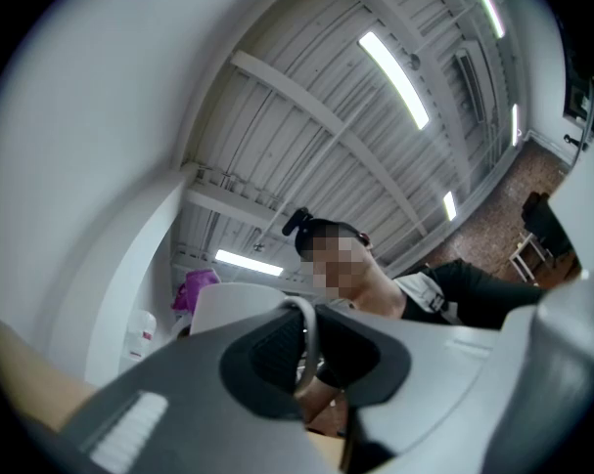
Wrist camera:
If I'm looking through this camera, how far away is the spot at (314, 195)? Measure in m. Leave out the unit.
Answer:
2.14
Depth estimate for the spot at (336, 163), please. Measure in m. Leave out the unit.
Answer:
1.82
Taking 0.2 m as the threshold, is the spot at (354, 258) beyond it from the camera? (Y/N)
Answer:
Y
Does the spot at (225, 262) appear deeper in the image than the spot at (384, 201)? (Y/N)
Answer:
Y
